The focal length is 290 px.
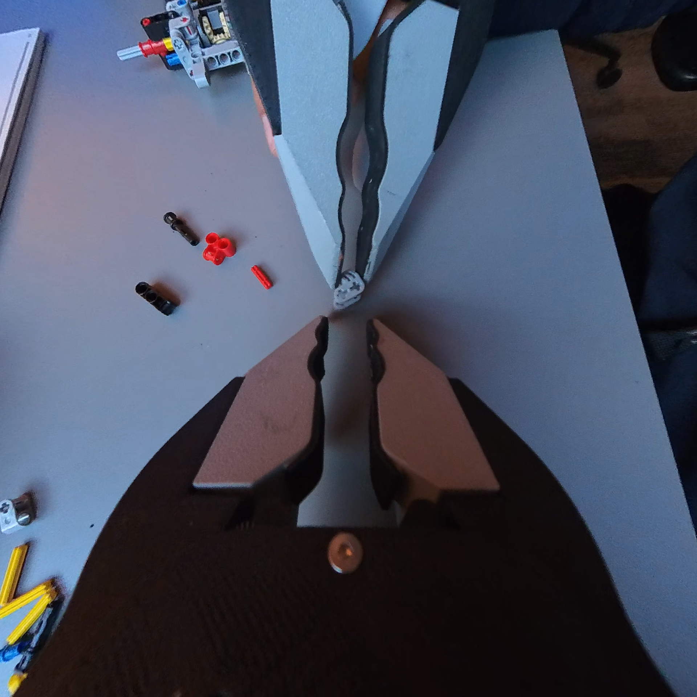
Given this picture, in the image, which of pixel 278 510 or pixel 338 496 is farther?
pixel 338 496

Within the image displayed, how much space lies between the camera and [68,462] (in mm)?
149

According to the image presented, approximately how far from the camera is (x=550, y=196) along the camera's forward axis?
16.6cm

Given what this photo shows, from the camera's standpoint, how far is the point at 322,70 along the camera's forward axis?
0.098 meters

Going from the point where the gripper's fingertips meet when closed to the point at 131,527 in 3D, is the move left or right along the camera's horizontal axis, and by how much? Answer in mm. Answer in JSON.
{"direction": "left", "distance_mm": 42}

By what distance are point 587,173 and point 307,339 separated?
18.8 centimetres

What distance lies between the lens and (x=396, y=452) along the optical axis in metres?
0.071

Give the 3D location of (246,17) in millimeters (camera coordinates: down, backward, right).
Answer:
(-100, -89, -31)

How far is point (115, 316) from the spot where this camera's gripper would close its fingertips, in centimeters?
13.3

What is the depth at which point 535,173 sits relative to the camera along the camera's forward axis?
17.0 cm

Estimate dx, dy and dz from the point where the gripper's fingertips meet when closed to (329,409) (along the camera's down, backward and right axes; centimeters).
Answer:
(4.6, 0.5, -1.0)

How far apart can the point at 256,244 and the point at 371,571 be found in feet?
0.549

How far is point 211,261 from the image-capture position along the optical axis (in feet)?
0.539

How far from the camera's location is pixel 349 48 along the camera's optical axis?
97 mm

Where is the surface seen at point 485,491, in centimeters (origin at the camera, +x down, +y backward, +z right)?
(3.1, -6.3, 2.9)

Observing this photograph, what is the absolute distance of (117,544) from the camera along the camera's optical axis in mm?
54

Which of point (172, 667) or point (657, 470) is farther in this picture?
point (657, 470)

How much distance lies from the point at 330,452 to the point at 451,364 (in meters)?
0.074

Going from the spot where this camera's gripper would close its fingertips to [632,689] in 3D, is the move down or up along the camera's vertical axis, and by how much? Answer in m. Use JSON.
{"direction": "down", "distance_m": 0.060}

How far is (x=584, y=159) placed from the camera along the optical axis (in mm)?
170

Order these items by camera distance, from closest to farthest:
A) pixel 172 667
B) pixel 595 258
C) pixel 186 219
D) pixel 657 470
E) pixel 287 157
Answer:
pixel 172 667
pixel 287 157
pixel 657 470
pixel 595 258
pixel 186 219

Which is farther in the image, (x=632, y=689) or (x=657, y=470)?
(x=657, y=470)

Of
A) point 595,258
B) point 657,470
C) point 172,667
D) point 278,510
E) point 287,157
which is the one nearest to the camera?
point 172,667

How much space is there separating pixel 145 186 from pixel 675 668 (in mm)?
351

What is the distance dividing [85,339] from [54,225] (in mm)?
82

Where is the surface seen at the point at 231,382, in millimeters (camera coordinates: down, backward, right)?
(11, -93, -37)

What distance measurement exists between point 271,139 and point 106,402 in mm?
157
